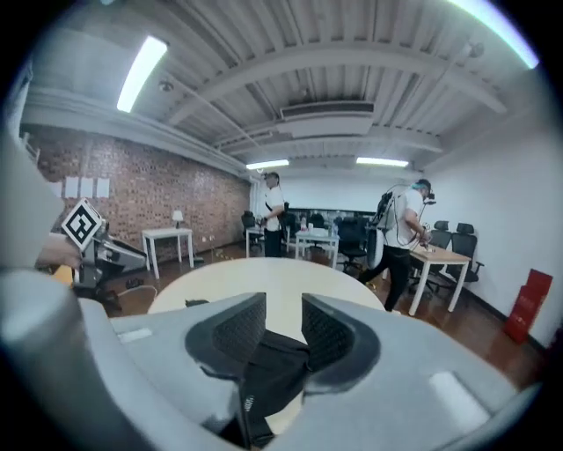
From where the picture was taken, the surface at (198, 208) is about 2978 mm away.
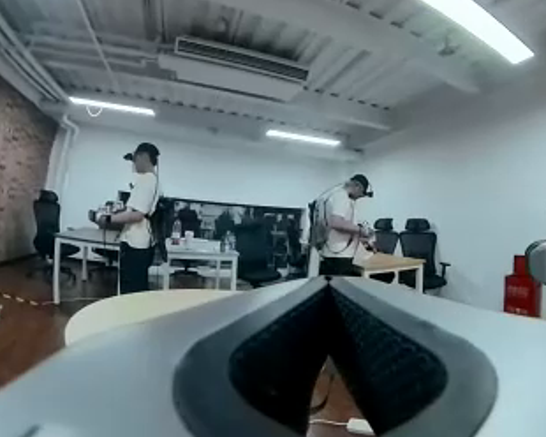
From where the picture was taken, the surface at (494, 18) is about 919 mm away.
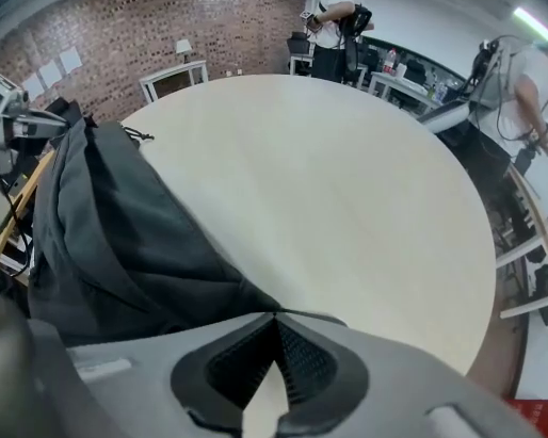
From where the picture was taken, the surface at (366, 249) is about 149 mm away.
